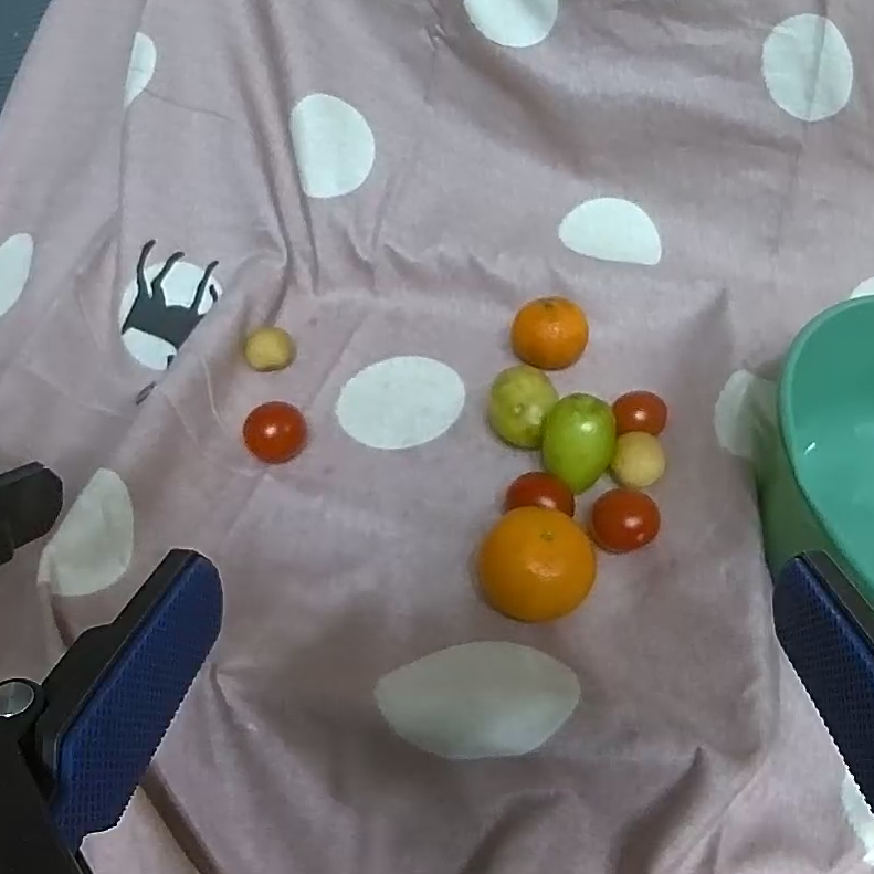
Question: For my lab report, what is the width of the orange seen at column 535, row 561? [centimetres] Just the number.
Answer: 4.5

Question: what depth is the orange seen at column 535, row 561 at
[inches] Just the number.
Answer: 9.5

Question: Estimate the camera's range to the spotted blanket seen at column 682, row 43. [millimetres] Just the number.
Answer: 386

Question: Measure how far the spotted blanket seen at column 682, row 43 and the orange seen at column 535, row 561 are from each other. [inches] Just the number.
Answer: 12.8

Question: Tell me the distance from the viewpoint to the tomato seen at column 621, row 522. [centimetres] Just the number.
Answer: 27.3

